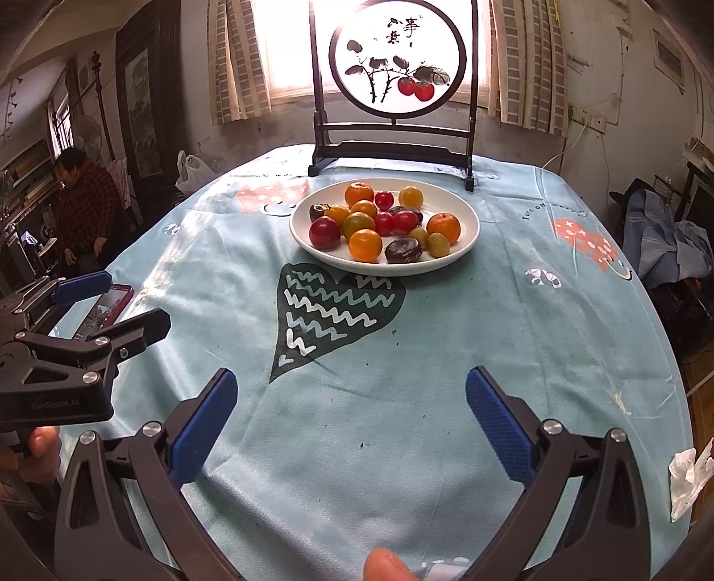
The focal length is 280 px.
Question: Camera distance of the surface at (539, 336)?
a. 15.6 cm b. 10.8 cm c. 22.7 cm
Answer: c. 22.7 cm

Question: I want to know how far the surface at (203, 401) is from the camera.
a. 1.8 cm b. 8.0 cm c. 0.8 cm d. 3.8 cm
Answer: b. 8.0 cm

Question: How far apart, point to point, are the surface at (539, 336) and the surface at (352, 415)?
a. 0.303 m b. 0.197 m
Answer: b. 0.197 m

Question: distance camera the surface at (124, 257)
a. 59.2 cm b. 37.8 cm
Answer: b. 37.8 cm

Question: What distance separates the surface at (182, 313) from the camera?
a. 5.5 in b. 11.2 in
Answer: b. 11.2 in

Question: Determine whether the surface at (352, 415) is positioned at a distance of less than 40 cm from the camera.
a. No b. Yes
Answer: b. Yes

